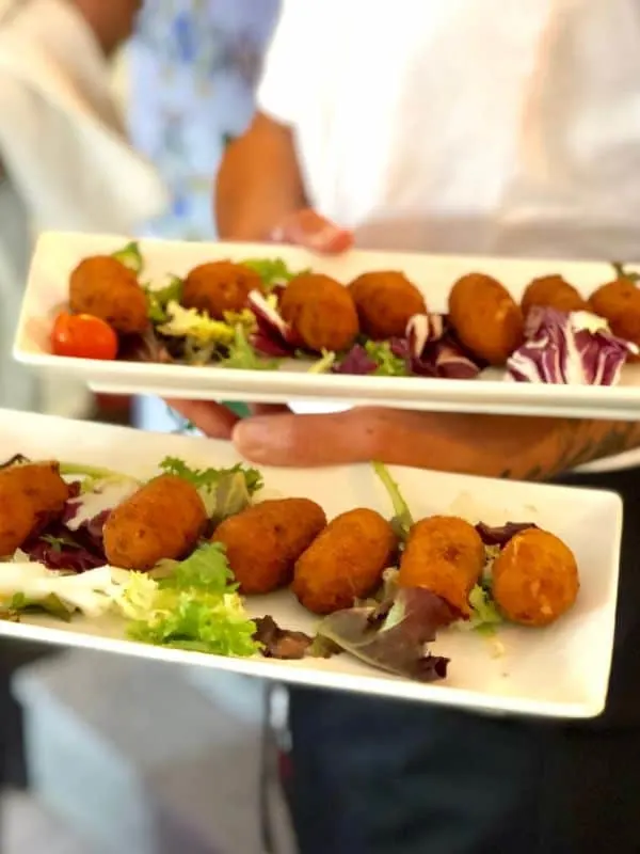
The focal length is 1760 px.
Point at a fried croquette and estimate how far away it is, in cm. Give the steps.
Pixel: (269, 541)
Opposite edges: (233, 570), (317, 504)
Apparent span = √((317 - 233)² + (570 - 504)²) = 107 px
Physical span ≈ 4.8 cm
Distance = focal length × physical span / apparent span = 1760 × 4.8 / 107 = 79.0 cm
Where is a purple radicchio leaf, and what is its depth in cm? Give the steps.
Pixel: (395, 633)
Opposite edges: (318, 630), (453, 621)
Apparent span = √((453 - 318)² + (630 - 621)²) = 135 px
Physical span ≈ 5.7 cm
Distance = focal length × physical span / apparent span = 1760 × 5.7 / 135 = 74.3 cm
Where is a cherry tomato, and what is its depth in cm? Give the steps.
Pixel: (83, 337)
Opposite edges: (52, 330), (116, 345)
Apparent span = √((116 - 52)² + (345 - 330)²) = 66 px
Physical span ≈ 3.3 cm
Distance = focal length × physical span / apparent span = 1760 × 3.3 / 66 = 88.0 cm
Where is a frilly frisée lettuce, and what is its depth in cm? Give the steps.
Pixel: (190, 606)
Opposite edges: (118, 595), (254, 622)
Apparent span = √((254 - 118)² + (622 - 595)²) = 139 px
Physical span ≈ 5.8 cm
Distance = focal length × physical span / apparent span = 1760 × 5.8 / 139 = 73.4 cm
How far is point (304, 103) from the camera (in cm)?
106.6
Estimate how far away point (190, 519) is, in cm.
79.7
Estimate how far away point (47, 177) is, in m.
1.075
